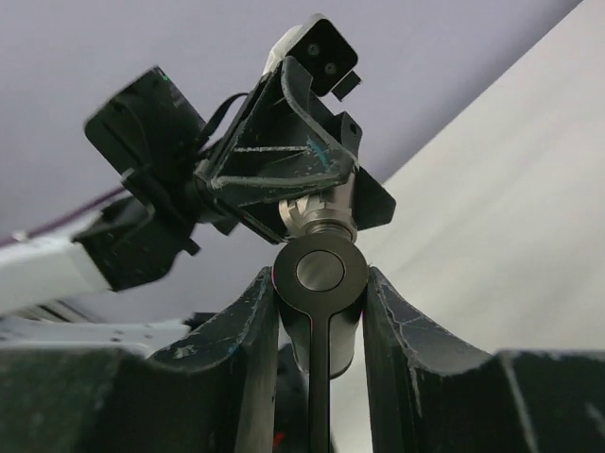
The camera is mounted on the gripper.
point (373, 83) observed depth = 65.5 cm
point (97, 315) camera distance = 74.1 cm
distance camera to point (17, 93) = 59.5 cm
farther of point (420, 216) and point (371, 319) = point (420, 216)
